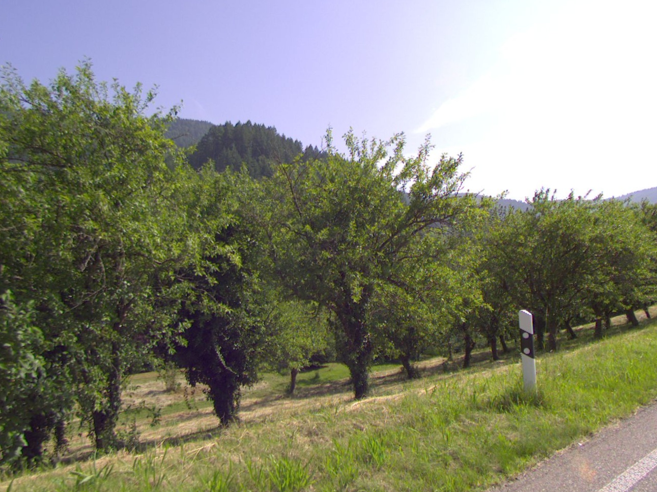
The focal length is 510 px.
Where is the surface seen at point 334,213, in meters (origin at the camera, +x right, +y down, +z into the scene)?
(0.11, -0.60, 9.93)

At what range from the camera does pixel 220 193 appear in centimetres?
1250

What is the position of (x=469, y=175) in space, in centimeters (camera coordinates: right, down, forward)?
(263, -128, 966)

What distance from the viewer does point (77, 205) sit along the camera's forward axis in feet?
23.6

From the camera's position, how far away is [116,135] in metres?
7.81

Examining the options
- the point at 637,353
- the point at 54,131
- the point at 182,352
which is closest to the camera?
the point at 54,131

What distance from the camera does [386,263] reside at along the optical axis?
367 inches

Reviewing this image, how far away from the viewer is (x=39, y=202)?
6.16 m

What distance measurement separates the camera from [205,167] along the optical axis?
40.4 ft

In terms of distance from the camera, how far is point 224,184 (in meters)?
12.3

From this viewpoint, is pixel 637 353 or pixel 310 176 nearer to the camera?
pixel 637 353

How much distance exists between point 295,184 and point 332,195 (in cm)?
85

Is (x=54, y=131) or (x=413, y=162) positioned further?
(x=413, y=162)

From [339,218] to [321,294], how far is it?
1.49 m

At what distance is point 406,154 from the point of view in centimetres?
919

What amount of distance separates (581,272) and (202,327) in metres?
12.5

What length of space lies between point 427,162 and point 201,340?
25.6 ft

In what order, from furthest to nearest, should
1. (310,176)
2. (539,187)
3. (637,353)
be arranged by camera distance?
(539,187) > (310,176) > (637,353)

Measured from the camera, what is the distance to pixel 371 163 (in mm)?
11053

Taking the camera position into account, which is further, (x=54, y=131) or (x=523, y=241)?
(x=523, y=241)

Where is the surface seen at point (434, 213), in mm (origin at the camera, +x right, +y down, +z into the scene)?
(2043, -610, 9958)

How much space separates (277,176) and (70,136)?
13.1 feet

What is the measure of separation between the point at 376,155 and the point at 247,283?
6093 mm
